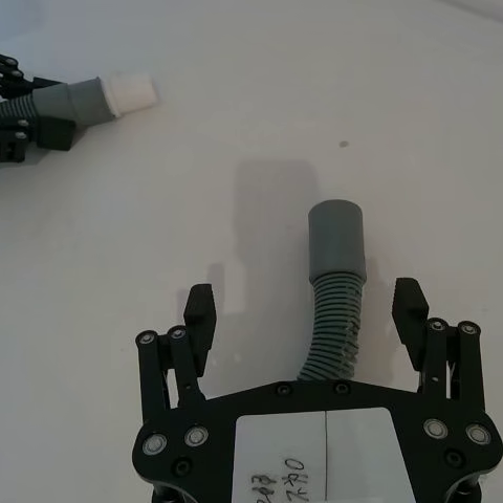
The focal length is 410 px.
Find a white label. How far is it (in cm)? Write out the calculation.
Pixel: (298, 439)
Endpoints: (235, 455), (401, 455)
Span in pixels = 401 - 235 = 166 px
True span ≈ 4.1 cm
Depth = focal length * true span / span in pixels = 410 * 4.1 / 166 = 10.1 cm
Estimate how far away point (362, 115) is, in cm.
28.6
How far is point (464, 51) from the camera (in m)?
0.307
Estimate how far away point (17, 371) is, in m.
0.207
